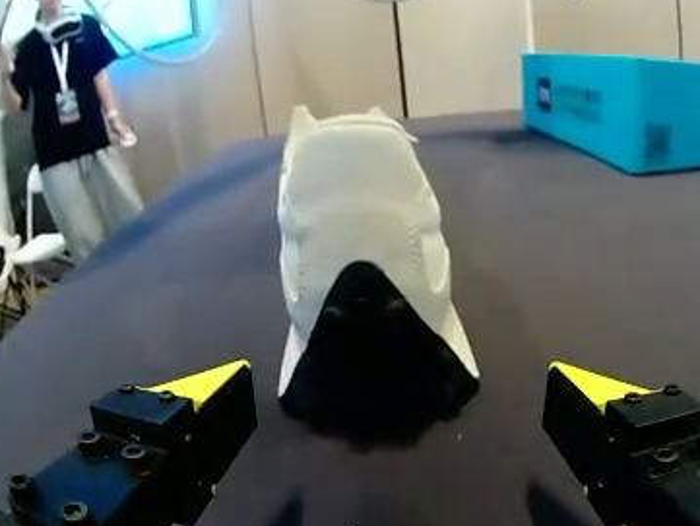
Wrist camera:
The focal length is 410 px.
- Is the camera more than 1100 millimeters away from the surface at <235, 99>?
- Yes.
- How far is the surface at <503, 478> from where the picture was taken?
- 132 millimeters.
- How far is the surface at <235, 99> away from the surface at <503, 478>?
- 2089 millimeters.
